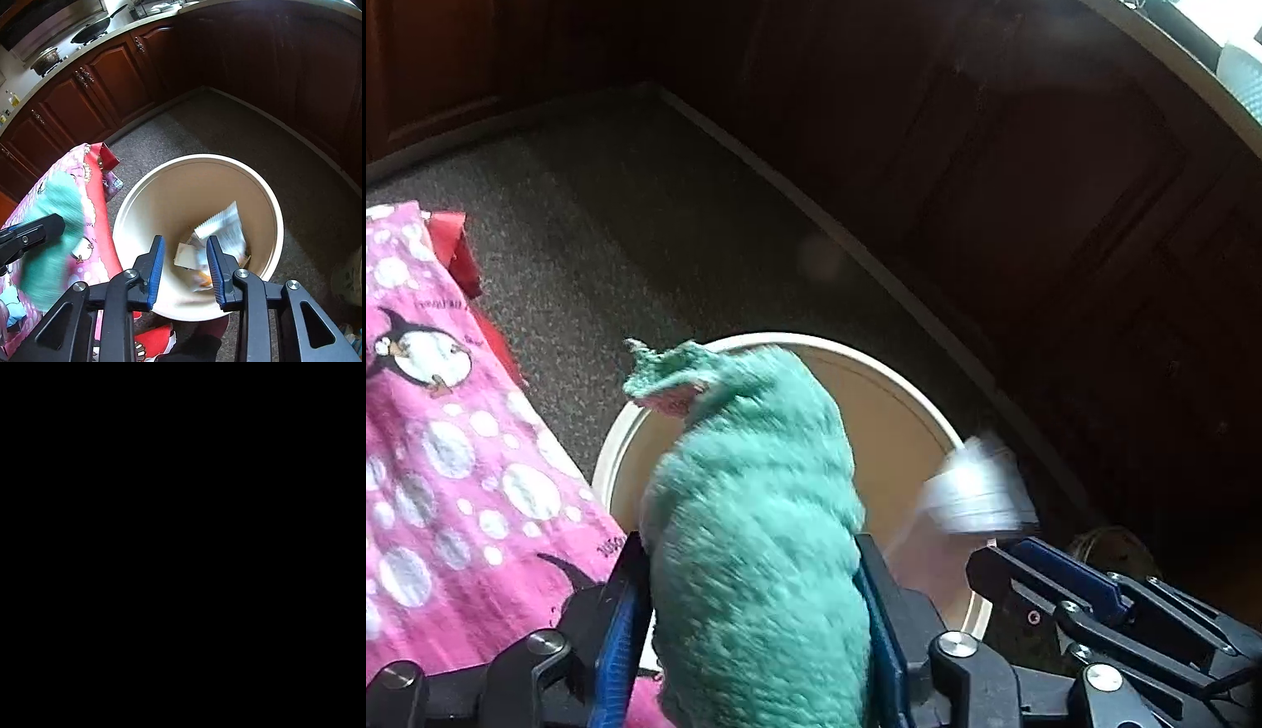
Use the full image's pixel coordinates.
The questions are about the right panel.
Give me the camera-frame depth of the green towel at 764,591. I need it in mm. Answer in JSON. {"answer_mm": 75}
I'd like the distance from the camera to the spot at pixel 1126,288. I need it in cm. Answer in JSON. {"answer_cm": 76.7}
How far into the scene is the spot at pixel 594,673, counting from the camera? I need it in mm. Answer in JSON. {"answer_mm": 62}
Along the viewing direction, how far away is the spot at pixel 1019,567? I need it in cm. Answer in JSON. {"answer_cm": 17.0}
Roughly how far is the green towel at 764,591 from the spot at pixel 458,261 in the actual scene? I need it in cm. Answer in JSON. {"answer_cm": 34.3}
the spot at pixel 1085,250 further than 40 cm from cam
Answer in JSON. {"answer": true}
